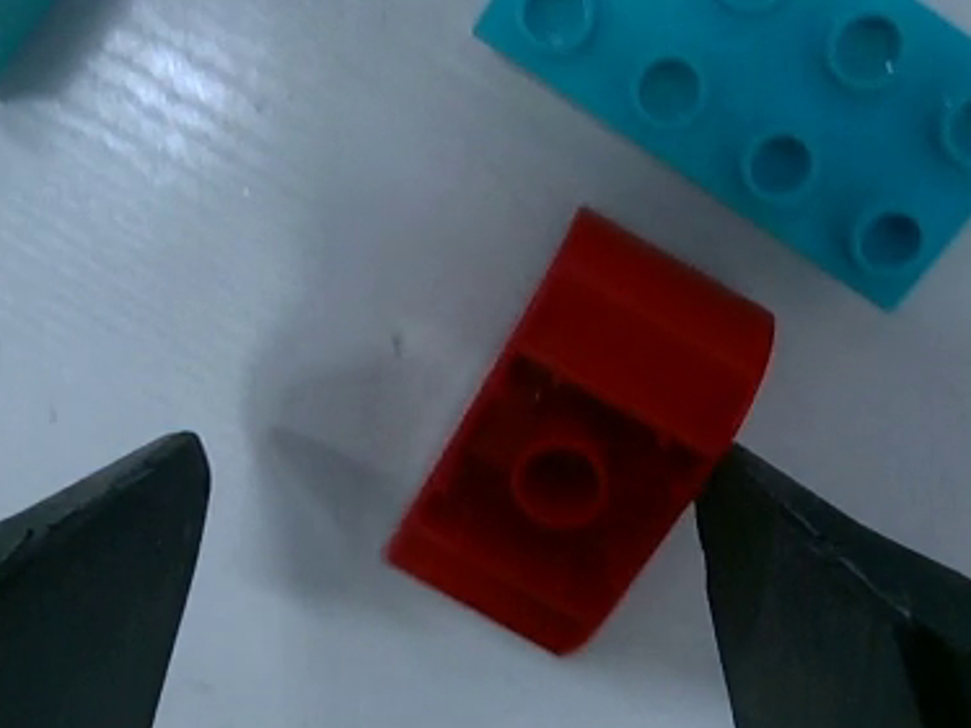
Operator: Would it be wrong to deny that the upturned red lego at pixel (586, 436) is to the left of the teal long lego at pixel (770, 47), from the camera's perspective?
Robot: yes
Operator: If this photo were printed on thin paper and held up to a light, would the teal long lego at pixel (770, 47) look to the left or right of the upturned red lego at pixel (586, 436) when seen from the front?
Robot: right
